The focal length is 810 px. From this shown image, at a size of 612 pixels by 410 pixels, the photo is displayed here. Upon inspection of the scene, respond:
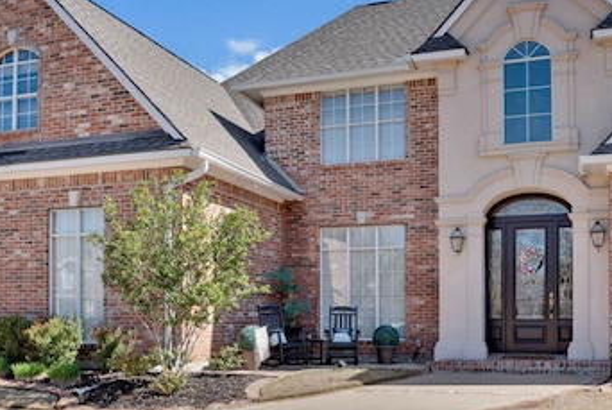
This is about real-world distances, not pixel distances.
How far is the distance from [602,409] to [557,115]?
697 cm

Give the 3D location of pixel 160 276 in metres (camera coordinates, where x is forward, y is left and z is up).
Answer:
(11.08, 1.95, -0.96)

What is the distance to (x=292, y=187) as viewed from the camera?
648 inches

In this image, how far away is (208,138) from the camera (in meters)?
14.6

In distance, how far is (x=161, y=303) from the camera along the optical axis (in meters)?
11.4

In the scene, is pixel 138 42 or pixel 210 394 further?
pixel 138 42

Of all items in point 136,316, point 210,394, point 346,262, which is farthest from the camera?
point 346,262

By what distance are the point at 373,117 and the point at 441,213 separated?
254 centimetres

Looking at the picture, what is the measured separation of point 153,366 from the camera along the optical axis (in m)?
12.4

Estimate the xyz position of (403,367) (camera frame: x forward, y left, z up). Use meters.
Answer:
(13.86, -1.68, -2.79)

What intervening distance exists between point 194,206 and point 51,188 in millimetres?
4287

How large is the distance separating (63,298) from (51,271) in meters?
0.52

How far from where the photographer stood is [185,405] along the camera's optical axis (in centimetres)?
1036

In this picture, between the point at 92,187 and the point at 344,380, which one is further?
the point at 92,187

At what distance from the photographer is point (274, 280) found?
1607cm

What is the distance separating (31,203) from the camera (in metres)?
14.6

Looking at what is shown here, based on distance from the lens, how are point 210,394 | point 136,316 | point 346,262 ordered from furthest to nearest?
point 346,262 → point 136,316 → point 210,394

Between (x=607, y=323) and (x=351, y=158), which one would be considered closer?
(x=607, y=323)

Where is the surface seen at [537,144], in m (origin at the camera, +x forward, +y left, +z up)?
(14.36, -4.18, 1.10)

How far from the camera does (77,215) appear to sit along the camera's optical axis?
14357mm

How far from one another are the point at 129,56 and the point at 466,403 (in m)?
9.38

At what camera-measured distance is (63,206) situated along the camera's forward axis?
14.4m

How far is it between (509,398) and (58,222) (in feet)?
27.6
